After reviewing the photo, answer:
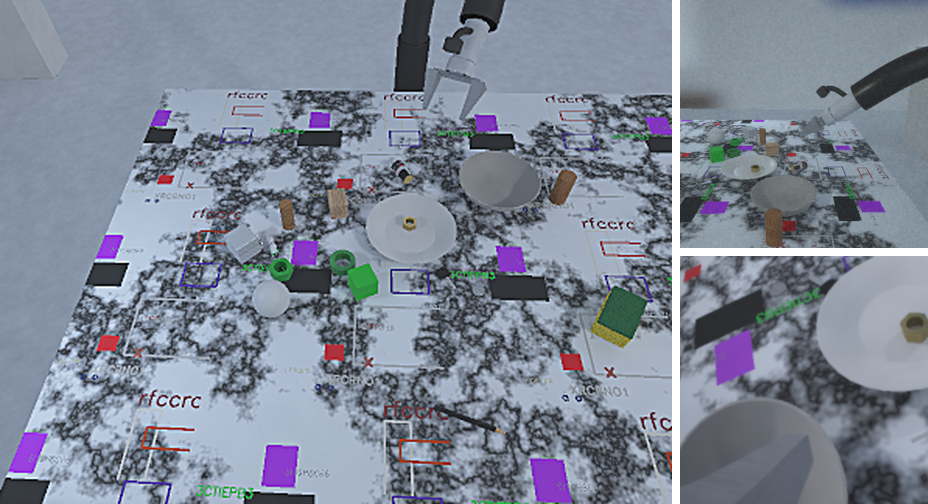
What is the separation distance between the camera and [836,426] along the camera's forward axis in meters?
0.30

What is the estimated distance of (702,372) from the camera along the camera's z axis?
39.8 cm

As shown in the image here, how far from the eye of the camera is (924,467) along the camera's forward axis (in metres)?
0.25

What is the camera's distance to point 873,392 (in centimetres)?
30.1

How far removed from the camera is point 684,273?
1.768 feet
